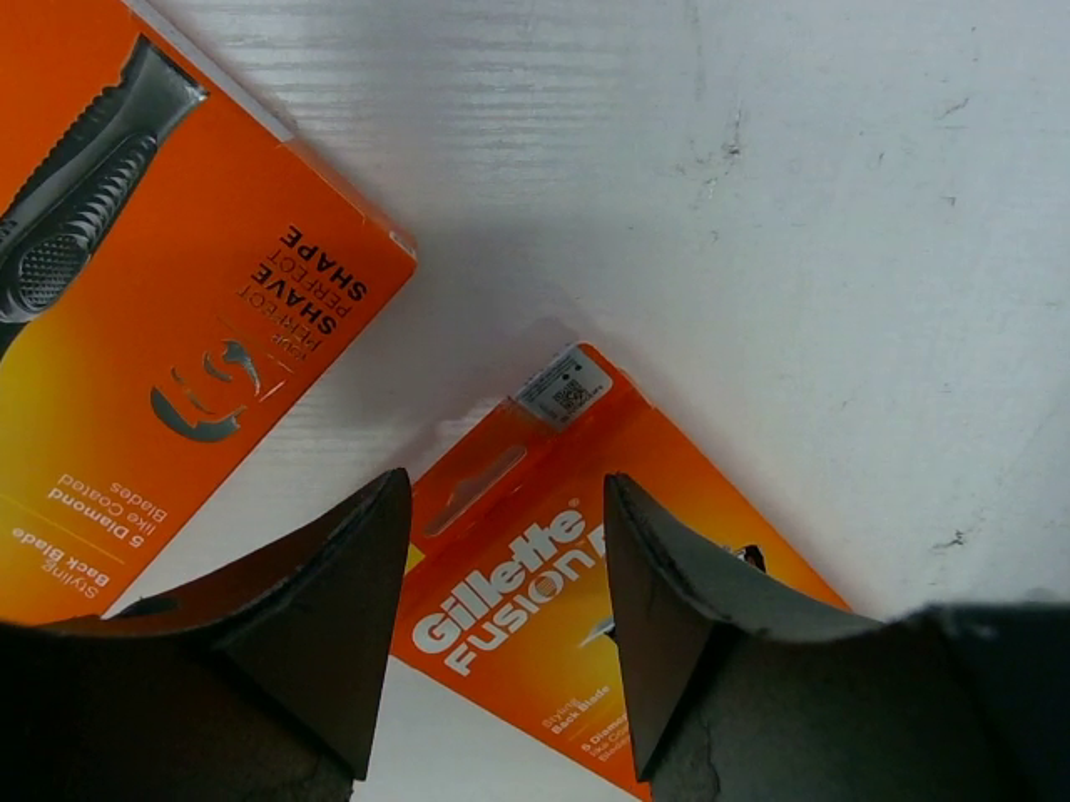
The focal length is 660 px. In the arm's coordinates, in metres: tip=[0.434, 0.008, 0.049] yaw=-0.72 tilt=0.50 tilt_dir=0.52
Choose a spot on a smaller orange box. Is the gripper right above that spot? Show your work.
Smaller orange box: at (504, 619)
Spot straight below the gripper: (501, 450)
Error right in the image ~ -0.001 m
Error up in the image ~ -0.052 m
Image right, in the arm's axes = (cos(yaw), sin(yaw)) = (cos(-0.72), sin(-0.72)) = (0.752, -0.659)
Image up, in the arm's axes = (-sin(yaw), cos(yaw)) = (0.659, 0.752)
Move = error right * image right + error up * image up = -0.001 * (0.752, -0.659) + (-0.052) * (0.659, 0.752) = (-0.035, -0.038) m
Goal = tip + move = (0.434, 0.008) + (-0.035, -0.038) = (0.399, -0.030) m
Length of the move = sqrt((-0.035)**2 + (-0.038)**2) = 0.052 m
Lined up (within 0.02 m)? 0.052 >= 0.02, so no
